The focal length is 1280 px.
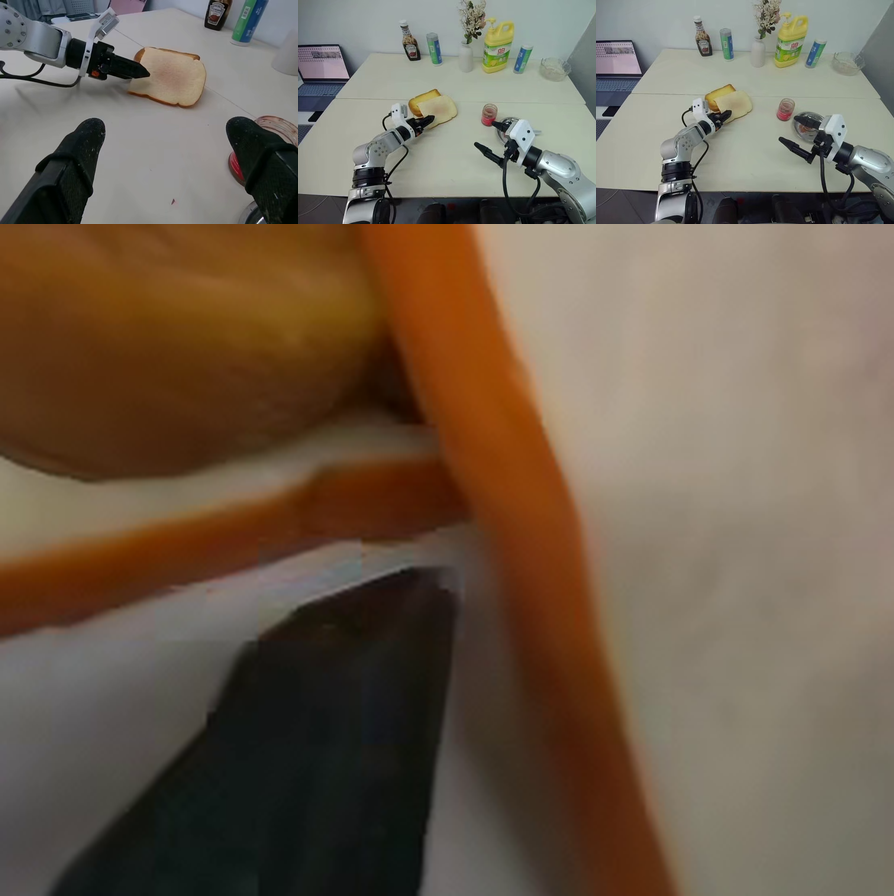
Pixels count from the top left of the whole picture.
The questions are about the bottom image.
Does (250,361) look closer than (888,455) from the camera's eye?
Yes

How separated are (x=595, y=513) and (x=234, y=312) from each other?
0.03m

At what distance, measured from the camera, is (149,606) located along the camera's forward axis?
0.11m

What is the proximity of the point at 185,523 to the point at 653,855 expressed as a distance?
45mm

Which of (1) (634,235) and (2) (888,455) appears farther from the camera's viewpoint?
(2) (888,455)

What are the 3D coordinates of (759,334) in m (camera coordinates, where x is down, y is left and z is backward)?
(-0.019, -0.026, -0.104)

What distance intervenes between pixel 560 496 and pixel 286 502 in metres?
0.03

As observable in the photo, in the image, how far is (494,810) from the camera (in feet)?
0.38

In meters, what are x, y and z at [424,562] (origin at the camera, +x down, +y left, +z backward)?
(0.000, 0.002, -0.124)

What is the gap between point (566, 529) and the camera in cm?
9.2

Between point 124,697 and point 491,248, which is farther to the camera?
point 124,697

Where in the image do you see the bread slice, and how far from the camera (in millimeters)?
(833, 358), 110 millimeters

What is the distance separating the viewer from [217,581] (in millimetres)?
115

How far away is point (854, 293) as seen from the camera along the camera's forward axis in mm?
112

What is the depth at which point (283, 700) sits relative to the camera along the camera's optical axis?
0.290 ft

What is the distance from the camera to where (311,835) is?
0.07 m

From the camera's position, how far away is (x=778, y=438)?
0.10 m
